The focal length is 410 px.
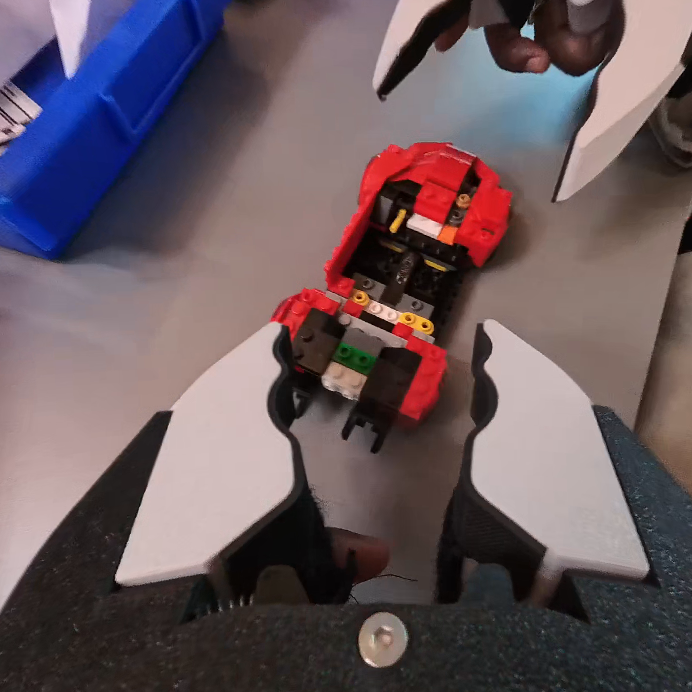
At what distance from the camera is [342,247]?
0.18 meters

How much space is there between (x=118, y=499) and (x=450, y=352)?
14.5 cm

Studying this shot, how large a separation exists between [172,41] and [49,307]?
0.14 meters

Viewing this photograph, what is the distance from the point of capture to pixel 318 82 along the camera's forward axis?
255 mm

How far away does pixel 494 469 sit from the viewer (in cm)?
7.3

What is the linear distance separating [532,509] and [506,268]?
0.16 metres

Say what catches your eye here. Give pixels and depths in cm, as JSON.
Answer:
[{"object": "single silver hex screw", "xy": [382, 639], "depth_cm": 5.2}]

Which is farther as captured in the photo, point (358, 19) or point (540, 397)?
point (358, 19)

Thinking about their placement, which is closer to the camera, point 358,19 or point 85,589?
point 85,589

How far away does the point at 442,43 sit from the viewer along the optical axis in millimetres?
200

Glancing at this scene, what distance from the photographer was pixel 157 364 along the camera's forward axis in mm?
185

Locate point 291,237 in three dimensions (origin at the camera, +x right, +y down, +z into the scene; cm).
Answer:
(-2.6, -5.4, 21.1)

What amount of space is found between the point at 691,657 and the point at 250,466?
0.07 metres

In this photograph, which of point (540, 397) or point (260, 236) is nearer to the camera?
point (540, 397)

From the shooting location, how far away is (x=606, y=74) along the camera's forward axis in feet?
0.46

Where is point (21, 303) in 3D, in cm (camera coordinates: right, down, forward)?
(-14.0, -1.8, 19.6)

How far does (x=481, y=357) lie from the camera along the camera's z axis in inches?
4.42

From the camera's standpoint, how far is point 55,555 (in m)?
0.07
